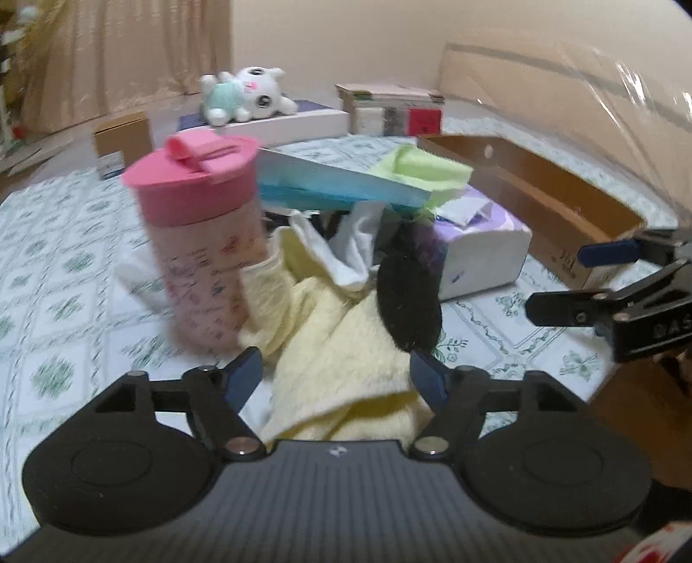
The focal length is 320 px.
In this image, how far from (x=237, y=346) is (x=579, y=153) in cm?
125.9

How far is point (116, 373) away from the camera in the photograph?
0.192m

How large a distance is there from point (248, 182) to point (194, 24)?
206.7 cm

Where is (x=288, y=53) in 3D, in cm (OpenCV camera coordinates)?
(-22.7, -101.9, 122.7)

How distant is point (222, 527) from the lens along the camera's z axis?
0.037m

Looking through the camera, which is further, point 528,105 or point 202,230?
point 528,105

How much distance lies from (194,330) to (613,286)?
446 mm

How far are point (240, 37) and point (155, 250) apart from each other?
4.610 ft

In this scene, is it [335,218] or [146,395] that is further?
[335,218]

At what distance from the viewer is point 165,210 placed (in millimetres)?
158

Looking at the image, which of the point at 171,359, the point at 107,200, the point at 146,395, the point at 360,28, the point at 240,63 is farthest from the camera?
the point at 360,28

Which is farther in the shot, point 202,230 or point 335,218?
point 335,218

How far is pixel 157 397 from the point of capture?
7.9cm

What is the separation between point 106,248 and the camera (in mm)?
317

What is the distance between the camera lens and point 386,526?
39 millimetres

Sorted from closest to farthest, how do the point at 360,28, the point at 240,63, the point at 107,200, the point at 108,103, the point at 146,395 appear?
1. the point at 146,395
2. the point at 107,200
3. the point at 240,63
4. the point at 360,28
5. the point at 108,103

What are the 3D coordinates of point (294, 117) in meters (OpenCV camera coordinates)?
(-0.086, -0.313, 0.589)

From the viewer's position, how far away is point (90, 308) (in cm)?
23.9

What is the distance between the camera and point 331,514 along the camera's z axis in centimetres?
4.2

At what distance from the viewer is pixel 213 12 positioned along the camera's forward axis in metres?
1.335

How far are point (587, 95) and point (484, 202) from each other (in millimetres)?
1377

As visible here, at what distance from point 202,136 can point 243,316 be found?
0.122 meters

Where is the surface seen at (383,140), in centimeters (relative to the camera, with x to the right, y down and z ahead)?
(9.8, -28.0, 63.4)
